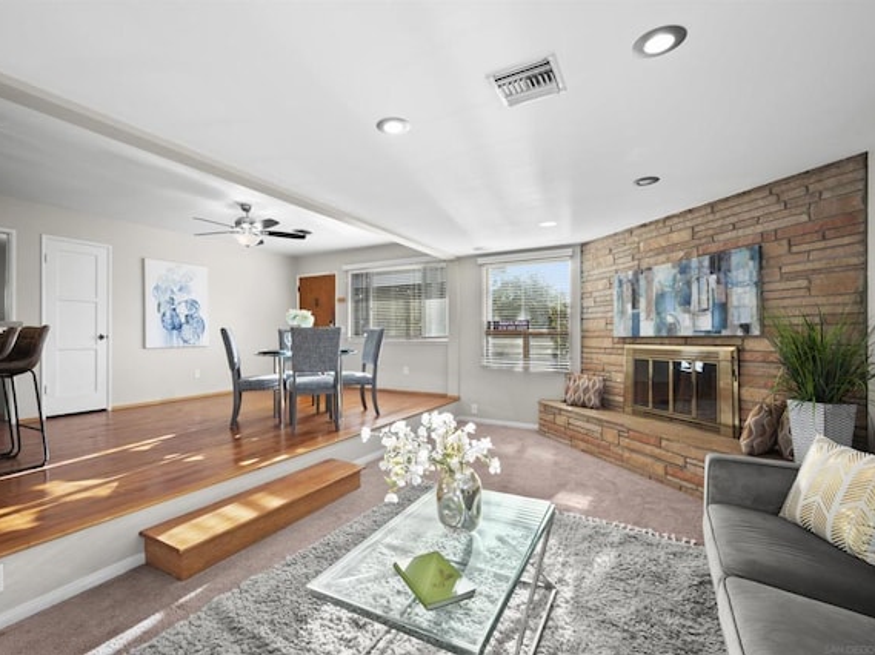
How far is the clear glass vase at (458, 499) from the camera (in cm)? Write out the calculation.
Opposite edges: (465, 468), (465, 531)
Actual size: about 25.7 cm
Size in pixels = 531 - 468 = 63 px
Focal length: about 430 px
Depth = focal length * actual size / size in pixels = 430 * 25.7 / 63 = 175.4 cm
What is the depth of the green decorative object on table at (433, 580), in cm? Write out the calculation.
Opposite edges: (392, 565), (475, 591)
Actual size: about 28.3 cm
Size in pixels = sqrt((475 - 392)^2 + (591 - 565)^2) = 87 px
Depth = focal length * actual size / size in pixels = 430 * 28.3 / 87 = 139.9 cm
